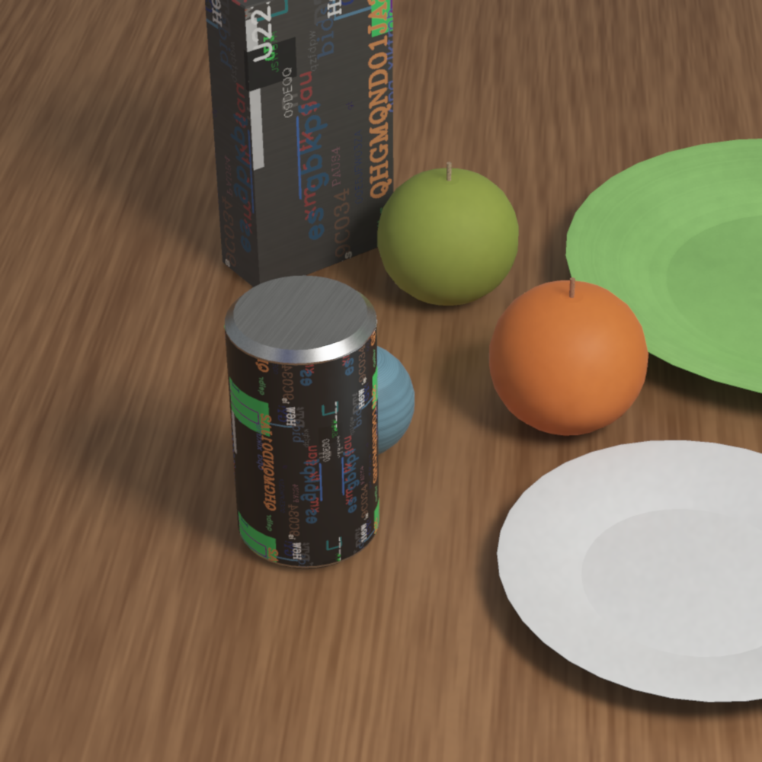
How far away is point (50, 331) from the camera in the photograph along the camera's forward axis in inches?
40.92

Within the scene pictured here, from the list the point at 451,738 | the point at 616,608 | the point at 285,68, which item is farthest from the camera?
the point at 285,68

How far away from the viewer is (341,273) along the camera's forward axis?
1.084 metres

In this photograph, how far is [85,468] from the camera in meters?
0.943

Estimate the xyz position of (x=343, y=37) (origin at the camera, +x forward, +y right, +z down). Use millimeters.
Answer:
(1015, -20, -181)

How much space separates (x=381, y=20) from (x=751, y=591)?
369 mm

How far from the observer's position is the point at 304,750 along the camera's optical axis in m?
0.790

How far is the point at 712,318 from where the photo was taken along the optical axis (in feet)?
3.402

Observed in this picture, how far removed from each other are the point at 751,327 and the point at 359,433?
0.929 ft

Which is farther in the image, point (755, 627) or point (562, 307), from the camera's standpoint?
point (562, 307)

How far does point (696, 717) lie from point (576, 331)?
20.3 centimetres

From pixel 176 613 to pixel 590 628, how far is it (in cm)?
18.4

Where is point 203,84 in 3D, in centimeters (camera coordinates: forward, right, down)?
(127.3, -11.7, -19.6)

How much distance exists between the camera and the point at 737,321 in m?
1.034

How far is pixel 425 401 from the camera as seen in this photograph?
3.233 feet

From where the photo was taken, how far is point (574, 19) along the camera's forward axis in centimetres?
135.0

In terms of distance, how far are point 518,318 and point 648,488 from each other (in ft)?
0.339

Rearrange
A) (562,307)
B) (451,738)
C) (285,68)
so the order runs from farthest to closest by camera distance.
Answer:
1. (285,68)
2. (562,307)
3. (451,738)

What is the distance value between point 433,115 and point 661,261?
0.733 ft

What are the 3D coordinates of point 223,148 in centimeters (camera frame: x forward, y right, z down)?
(104.2, -8.5, -12.6)

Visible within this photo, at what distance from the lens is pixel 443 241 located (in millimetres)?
1010

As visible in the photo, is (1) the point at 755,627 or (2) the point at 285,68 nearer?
(1) the point at 755,627
